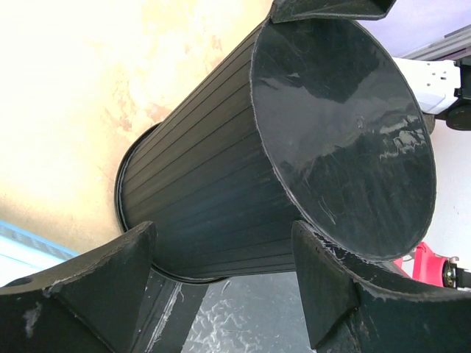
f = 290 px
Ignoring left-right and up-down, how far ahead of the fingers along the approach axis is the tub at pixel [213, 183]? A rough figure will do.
approximately 0.04 m
